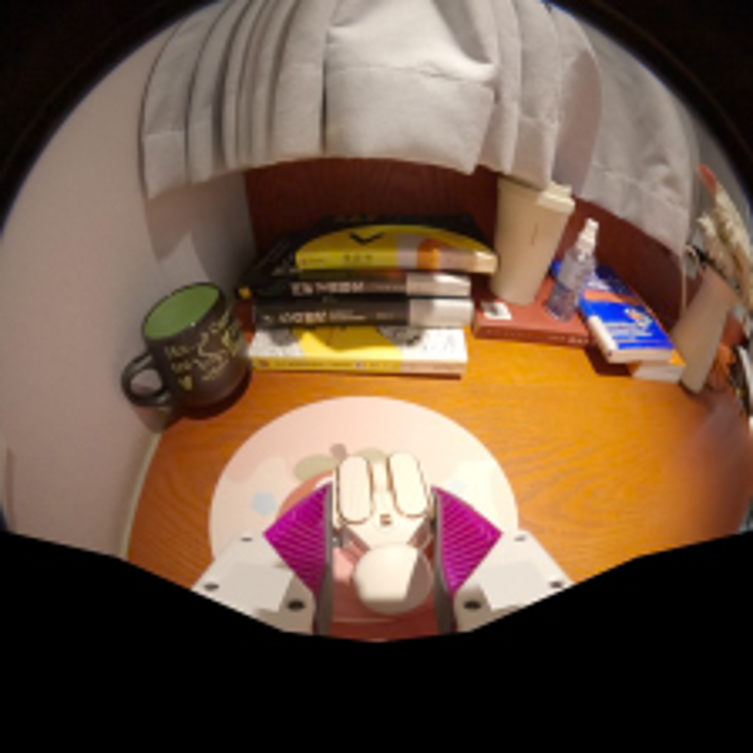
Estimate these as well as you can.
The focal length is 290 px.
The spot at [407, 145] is 0.200 metres above the table.
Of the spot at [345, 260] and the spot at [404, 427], the spot at [404, 427] is lower.
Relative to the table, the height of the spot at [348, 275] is 0.072 metres.
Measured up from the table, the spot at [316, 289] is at 0.062 metres.
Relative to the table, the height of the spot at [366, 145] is 0.200 metres.
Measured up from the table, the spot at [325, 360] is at 0.018 metres.
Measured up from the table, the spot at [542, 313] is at 0.025 metres.
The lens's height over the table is 0.206 metres.
